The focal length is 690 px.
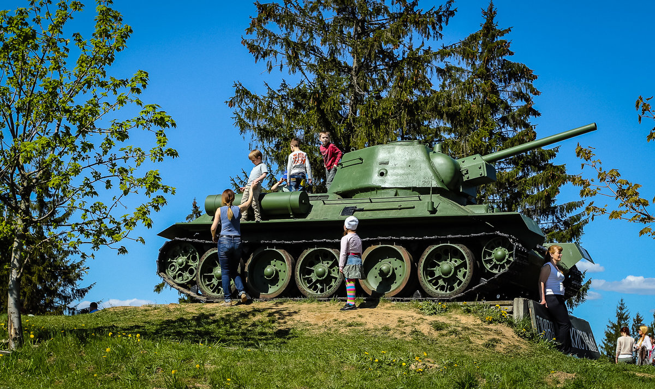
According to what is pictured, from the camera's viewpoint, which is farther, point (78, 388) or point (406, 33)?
point (406, 33)

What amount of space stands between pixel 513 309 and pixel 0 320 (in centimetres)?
881

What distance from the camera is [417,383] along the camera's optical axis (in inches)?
301

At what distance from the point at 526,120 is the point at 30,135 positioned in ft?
61.4

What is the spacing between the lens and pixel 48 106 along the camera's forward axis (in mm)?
9367

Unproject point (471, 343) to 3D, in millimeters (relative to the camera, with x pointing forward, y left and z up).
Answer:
(9922, -2075, -2157)

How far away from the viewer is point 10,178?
9219 millimetres

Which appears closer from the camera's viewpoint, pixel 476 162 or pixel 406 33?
pixel 476 162

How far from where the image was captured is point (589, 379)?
26.9 feet

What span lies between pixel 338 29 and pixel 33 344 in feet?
61.0

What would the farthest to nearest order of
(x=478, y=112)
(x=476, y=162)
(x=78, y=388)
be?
1. (x=478, y=112)
2. (x=476, y=162)
3. (x=78, y=388)

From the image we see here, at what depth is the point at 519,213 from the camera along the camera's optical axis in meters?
12.3

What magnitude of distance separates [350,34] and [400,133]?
482cm

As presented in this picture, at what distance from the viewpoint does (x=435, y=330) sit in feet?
34.6

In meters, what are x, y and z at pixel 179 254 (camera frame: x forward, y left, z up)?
(15.12, 3.26, -1.32)

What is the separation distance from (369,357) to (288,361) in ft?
3.27

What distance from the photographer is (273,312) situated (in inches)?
463

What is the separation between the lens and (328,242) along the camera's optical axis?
13.8m

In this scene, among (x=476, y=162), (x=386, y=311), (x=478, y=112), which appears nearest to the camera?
(x=386, y=311)

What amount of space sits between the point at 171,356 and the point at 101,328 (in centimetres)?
272

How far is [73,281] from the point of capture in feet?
71.5

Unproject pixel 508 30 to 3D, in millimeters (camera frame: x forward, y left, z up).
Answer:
(24797, -6543, 5903)

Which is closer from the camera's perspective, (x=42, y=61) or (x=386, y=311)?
(x=42, y=61)
